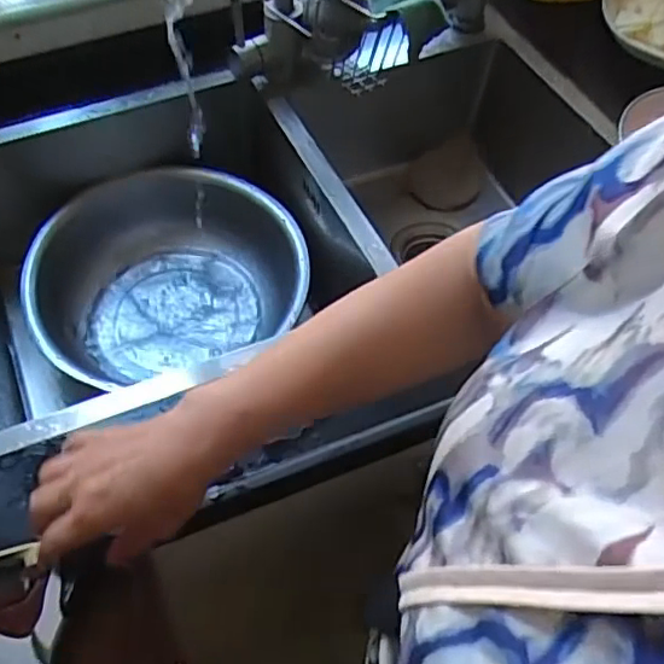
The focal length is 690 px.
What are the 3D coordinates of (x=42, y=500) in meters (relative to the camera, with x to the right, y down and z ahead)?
(-0.192, 0.112, 0.433)

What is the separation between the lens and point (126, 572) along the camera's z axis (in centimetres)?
46.3

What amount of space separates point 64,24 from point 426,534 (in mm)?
786

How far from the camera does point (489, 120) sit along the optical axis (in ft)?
3.226

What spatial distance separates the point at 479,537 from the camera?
0.300m

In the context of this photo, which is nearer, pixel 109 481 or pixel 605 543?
pixel 605 543

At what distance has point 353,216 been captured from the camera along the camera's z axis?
0.728m

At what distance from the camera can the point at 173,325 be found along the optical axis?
88.2cm

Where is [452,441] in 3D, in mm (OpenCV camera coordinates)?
(56, 53, 337)

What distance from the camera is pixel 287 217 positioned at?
2.858 feet

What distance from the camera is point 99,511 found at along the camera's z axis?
1.343 feet

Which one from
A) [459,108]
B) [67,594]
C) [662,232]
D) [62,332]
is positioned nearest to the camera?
[662,232]

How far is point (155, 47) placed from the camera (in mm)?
882

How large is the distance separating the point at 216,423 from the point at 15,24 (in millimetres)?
667

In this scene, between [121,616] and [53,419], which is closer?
[121,616]

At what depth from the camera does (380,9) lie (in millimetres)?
768

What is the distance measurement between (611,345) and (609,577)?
9.5cm

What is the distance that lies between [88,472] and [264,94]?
604 mm

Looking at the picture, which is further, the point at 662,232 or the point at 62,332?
the point at 62,332

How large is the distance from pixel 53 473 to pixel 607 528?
342 mm

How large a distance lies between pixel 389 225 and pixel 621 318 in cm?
76.0

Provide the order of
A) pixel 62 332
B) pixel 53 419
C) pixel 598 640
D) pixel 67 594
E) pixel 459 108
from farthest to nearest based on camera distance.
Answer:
pixel 459 108, pixel 62 332, pixel 53 419, pixel 67 594, pixel 598 640

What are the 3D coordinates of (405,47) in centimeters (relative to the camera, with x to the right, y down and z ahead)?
(8.6, -34.7, 85.6)
